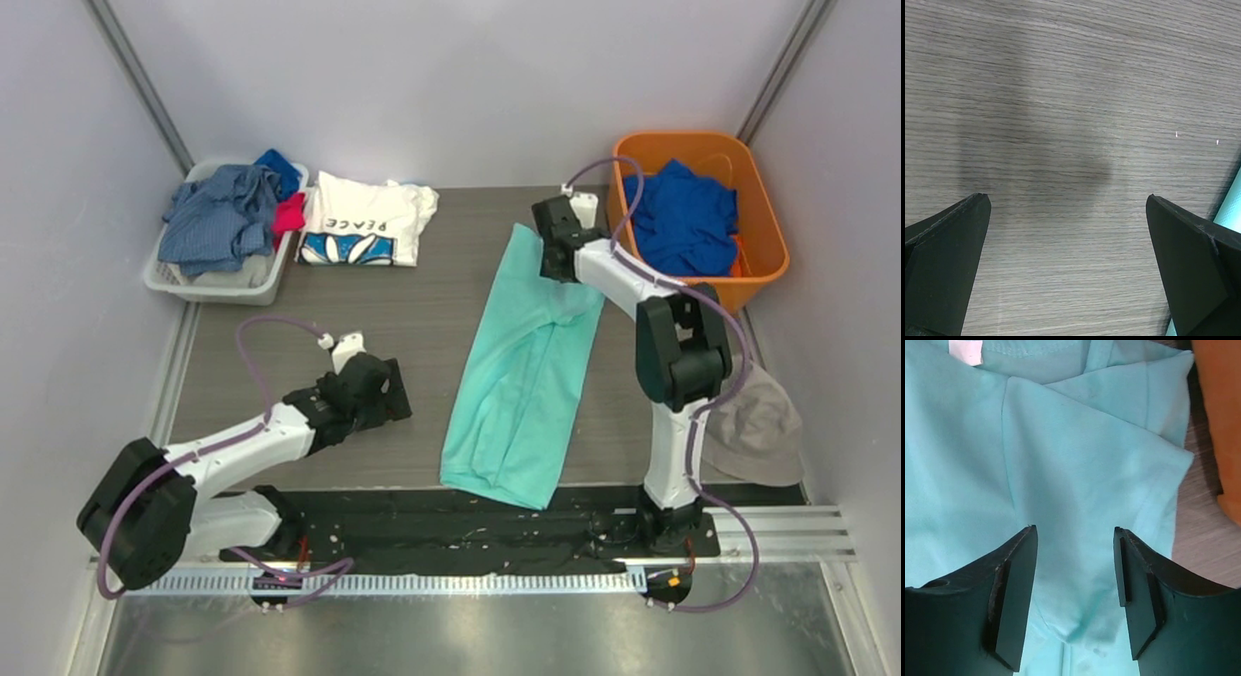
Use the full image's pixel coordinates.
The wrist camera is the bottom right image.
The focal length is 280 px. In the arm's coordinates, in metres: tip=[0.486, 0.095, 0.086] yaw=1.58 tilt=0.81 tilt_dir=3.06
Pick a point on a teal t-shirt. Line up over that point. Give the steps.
Teal t-shirt: pixel (958, 460)
Where the gripper would land: (1069, 520)
Error right in the picture ≈ -0.079 m
Error up in the picture ≈ 0.044 m
Picture right, in the arm's axes = (cos(yaw), sin(yaw)) = (cos(1.58), sin(1.58)) = (-0.009, 1.000)
Picture up, in the arm's axes = (-sin(yaw), cos(yaw)) = (-1.000, -0.009)
Move = error right * picture right + error up * picture up = -0.079 * (-0.009, 1.000) + 0.044 * (-1.000, -0.009) = (-0.043, -0.079) m
New position = tip + move = (0.486, 0.095) + (-0.043, -0.079) = (0.443, 0.016) m
Length of the move = sqrt((-0.043)^2 + (-0.079)^2) = 0.090 m
Lined up already (within 0.02 m)? 0.090 >= 0.02, so no
